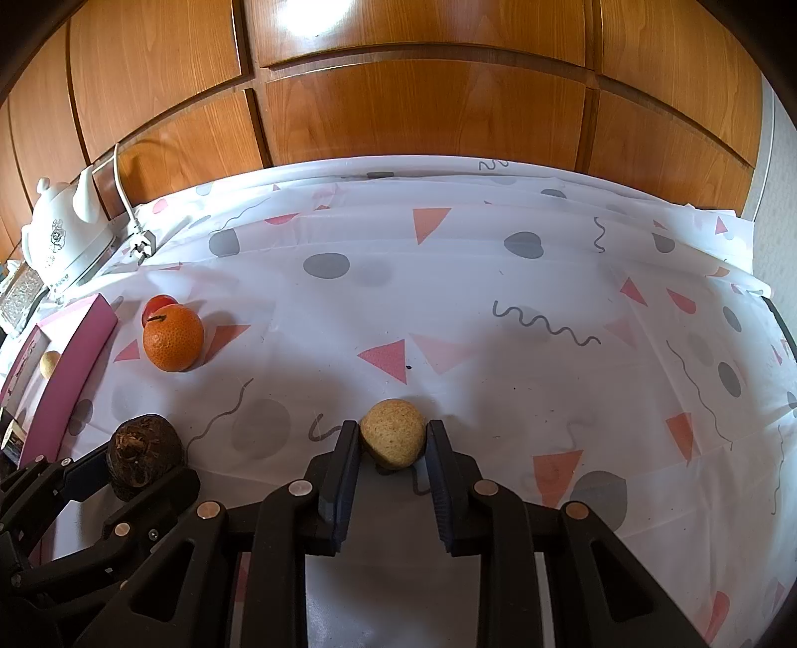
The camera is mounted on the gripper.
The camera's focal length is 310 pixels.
Bucketing x into two bins where bin 0 is the right half, which does the red fruit at <162, 300> fall in, column 0 or column 1?
A. column 0 B. column 1
B

If this photo were printed on thin paper and held up to a light, would the small tan ball-shaped fruit at <391, 428> look to the left or right of the red fruit at <162, 300> when seen from the front?
A. right B. left
A

